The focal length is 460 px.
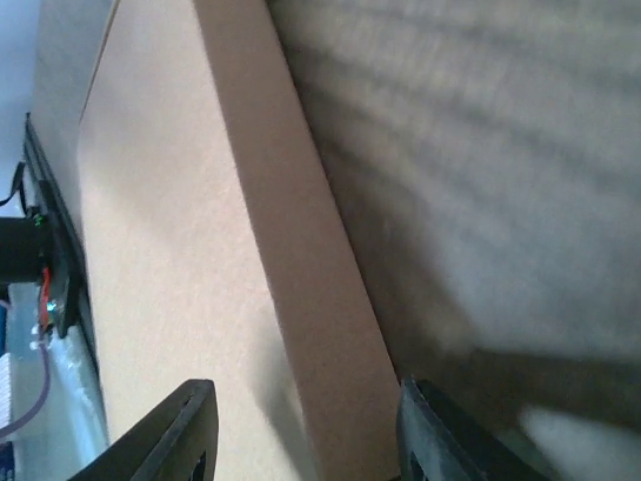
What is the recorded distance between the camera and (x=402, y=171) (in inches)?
4.43

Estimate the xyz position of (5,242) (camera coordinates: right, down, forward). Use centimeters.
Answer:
(-27.6, 0.2, 38.7)

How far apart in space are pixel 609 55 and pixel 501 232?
0.035 meters

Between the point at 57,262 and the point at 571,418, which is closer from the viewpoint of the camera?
the point at 571,418

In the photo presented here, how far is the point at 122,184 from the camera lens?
0.194m

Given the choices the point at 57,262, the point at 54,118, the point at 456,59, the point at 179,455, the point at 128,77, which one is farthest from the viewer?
the point at 54,118

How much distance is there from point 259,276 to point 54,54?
483 millimetres

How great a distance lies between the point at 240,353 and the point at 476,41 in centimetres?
8.8

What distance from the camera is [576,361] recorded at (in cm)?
8.3

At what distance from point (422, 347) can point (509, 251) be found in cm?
3.1

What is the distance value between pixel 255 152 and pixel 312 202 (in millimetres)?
20

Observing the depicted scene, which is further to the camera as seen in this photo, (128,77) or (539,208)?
(128,77)

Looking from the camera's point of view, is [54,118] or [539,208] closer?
[539,208]

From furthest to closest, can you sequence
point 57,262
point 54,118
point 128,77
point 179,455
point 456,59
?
1. point 54,118
2. point 57,262
3. point 128,77
4. point 456,59
5. point 179,455

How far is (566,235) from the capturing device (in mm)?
84

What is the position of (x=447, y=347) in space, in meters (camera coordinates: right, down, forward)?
(0.028, 0.024, 0.103)

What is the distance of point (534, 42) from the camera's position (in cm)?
8.8

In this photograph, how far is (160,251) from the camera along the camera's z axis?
157 mm

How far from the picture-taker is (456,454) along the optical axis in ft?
0.219

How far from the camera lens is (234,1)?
0.143 m

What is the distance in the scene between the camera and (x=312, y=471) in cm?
8.9

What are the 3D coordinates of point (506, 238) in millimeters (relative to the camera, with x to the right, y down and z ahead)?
(37, 0, 93)

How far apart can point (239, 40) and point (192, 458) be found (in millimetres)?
113
